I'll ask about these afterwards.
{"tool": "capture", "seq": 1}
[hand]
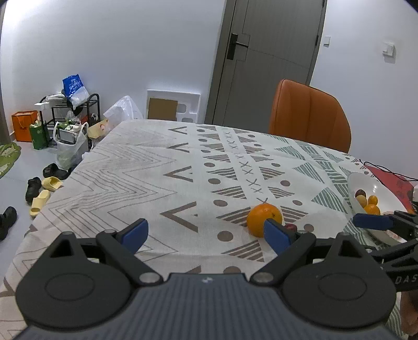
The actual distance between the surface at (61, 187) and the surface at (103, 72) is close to 1.60 m.
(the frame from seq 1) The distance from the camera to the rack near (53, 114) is 1.45 m.
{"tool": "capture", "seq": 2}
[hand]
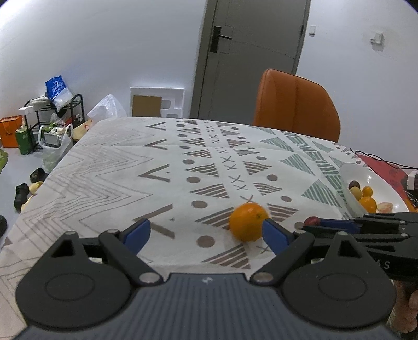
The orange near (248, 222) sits 0.18 m from the camera.
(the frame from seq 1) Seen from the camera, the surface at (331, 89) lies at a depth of 1.17 m.
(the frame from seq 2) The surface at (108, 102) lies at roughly 1.28 m from the camera.
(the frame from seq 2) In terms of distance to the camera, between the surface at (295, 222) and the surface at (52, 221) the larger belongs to the surface at (295, 222).
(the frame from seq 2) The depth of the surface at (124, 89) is 1.41 m.
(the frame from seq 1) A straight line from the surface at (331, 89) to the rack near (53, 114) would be 2.55 m long.
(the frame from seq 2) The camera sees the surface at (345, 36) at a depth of 0.80 m.
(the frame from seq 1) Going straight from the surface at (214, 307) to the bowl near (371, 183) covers 0.46 m.
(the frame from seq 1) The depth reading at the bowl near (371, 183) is 0.32 m.
